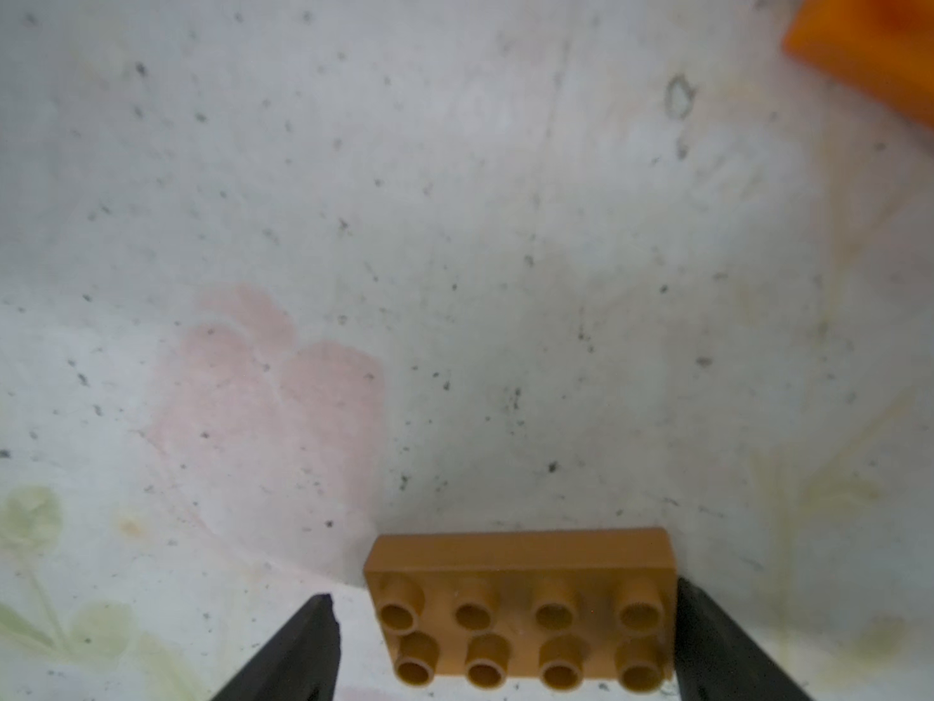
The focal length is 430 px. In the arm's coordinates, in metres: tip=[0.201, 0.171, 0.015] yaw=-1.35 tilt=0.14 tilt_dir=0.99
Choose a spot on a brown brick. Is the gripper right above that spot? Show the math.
Brown brick: pixel (521, 613)
Spot straight below the gripper: (502, 616)
Offset right in the picture: about 0.005 m
Offset up in the picture: about 0.004 m
Picture right, in the arm's axes = (cos(yaw), sin(yaw)) = (cos(-1.35), sin(-1.35)) = (0.219, -0.976)
Picture up, in the arm's axes = (-sin(yaw), cos(yaw)) = (0.976, 0.219)
Move = offset right * picture right + offset up * picture up = 0.005 * (0.219, -0.976) + 0.004 * (0.976, 0.219) = (0.005, -0.004) m
New position = tip + move = (0.201, 0.171) + (0.005, -0.004) = (0.206, 0.167) m
Distance to move = sqrt(0.005^2 + (-0.004)^2) = 0.006 m
Lined up (within 0.02 m)? 0.006 < 0.02, so yes
